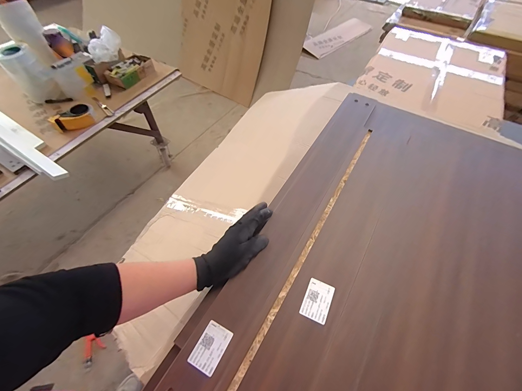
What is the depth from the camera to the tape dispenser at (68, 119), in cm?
111.7
